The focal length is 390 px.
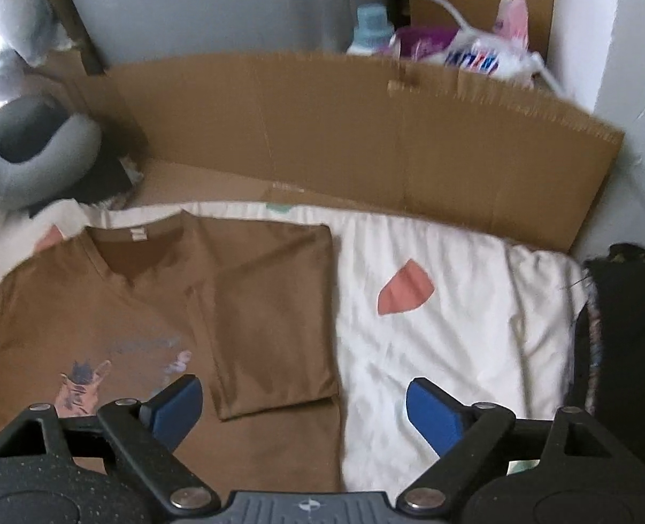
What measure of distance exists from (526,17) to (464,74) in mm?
173

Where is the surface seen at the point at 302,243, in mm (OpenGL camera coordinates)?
(-25, 23, -499)

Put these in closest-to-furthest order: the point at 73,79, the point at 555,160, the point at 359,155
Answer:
the point at 555,160 < the point at 359,155 < the point at 73,79

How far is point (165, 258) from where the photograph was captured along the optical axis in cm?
52.8

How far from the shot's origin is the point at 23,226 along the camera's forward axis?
21.70 inches

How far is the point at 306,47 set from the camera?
47.1 centimetres

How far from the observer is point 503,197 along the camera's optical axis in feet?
1.37

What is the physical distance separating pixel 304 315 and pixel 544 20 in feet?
1.95

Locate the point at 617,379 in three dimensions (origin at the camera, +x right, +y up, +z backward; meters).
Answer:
(0.240, -0.090, -0.246)

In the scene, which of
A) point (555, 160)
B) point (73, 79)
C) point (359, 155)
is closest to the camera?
point (555, 160)

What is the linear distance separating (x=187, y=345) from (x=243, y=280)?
0.10 meters

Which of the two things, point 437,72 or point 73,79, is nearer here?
point 437,72

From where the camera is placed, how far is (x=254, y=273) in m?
0.49

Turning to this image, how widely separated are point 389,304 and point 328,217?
15.5 cm

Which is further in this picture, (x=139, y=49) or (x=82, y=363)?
(x=139, y=49)

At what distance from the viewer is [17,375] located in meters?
0.45

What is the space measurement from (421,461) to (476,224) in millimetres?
294

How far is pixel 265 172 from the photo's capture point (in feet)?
2.00

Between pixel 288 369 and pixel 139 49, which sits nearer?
pixel 288 369

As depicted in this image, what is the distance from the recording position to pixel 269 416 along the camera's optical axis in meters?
0.38

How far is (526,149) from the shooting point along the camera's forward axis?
1.127 ft

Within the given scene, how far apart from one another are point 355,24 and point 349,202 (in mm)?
264

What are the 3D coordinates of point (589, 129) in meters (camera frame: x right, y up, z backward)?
(0.245, 0.126, -0.292)
